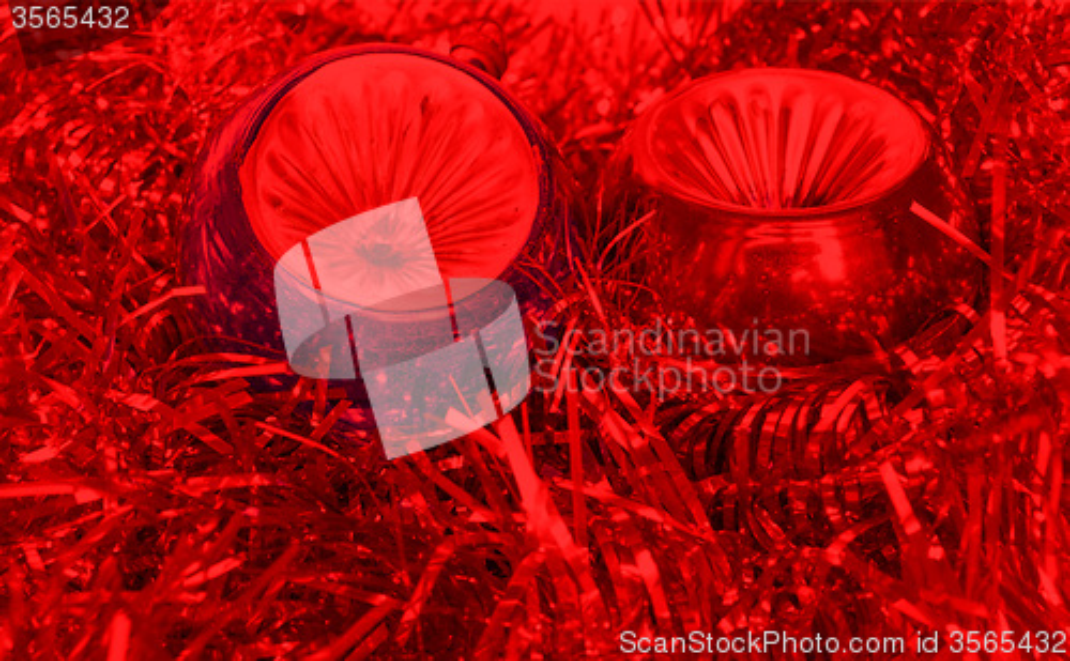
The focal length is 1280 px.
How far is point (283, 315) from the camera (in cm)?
21.9
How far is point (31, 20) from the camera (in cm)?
27.9
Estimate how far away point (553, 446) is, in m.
0.234
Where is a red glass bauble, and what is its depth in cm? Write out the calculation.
Position in the image: (371, 165)
Edge pixels: (187, 212), (559, 157)
Apparent span = √((559 - 187)² + (212 - 157)²) = 376 px
True span ≈ 6.8 cm
Distance from the camera = focal length · true span / apparent span = 1280 · 6.8 / 376 = 23.1 cm
